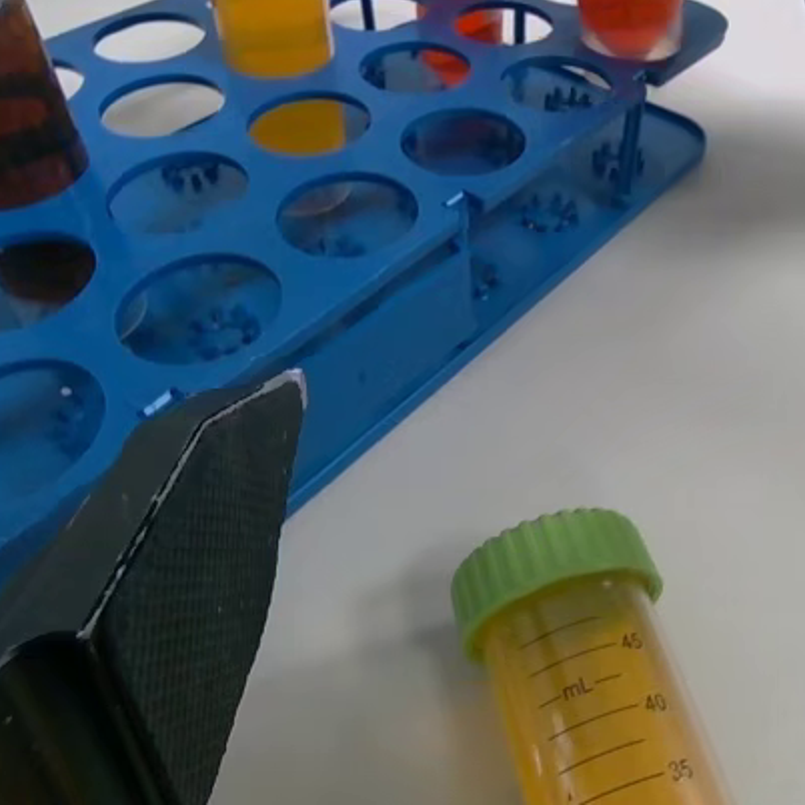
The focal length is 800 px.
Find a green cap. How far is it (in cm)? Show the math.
Position in the image: (557, 563)
Opposite edges: (453, 606), (641, 542)
Apparent span = √((641 - 453)² + (606 - 542)²) = 199 px
Real span ≈ 3.5 cm
Distance = focal length · real span / apparent span = 800 · 3.5 / 199 = 14.1 cm
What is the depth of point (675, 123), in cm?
27.3
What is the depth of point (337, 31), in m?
0.228
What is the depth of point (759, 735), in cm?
13.6
